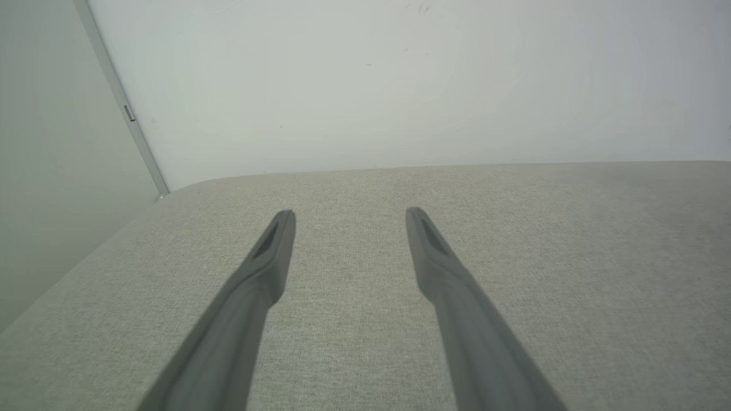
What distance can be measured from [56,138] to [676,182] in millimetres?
1009

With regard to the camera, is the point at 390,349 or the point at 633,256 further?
the point at 633,256

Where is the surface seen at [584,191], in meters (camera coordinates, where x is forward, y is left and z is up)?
(0.370, -0.292, 0.007)

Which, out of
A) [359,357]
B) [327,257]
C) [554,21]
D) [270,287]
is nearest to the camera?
[270,287]

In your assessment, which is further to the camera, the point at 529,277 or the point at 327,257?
the point at 327,257

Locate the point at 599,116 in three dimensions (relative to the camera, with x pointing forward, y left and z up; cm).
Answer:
(60.1, -51.3, 17.6)

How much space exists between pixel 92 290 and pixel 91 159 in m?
0.412

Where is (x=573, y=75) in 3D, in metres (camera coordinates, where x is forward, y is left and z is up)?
(0.564, -0.426, 0.250)

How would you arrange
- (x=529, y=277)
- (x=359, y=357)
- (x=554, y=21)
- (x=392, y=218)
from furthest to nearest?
(x=554, y=21), (x=392, y=218), (x=529, y=277), (x=359, y=357)

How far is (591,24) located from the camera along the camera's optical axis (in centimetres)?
51.7

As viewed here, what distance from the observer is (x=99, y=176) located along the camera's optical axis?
56.1 cm

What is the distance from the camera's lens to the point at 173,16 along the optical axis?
54.0 centimetres

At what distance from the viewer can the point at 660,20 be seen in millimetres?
504

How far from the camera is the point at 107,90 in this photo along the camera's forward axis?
578mm

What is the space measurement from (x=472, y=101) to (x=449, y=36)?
14.0cm

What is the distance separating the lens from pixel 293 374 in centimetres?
19.6

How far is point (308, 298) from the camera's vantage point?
0.247 meters

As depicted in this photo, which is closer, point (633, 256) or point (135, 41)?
point (633, 256)

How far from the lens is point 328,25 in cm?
54.3

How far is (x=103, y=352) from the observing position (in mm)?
217

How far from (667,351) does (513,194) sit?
0.715 ft

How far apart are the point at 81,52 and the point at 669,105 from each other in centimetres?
122.7

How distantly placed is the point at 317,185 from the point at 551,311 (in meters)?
0.335
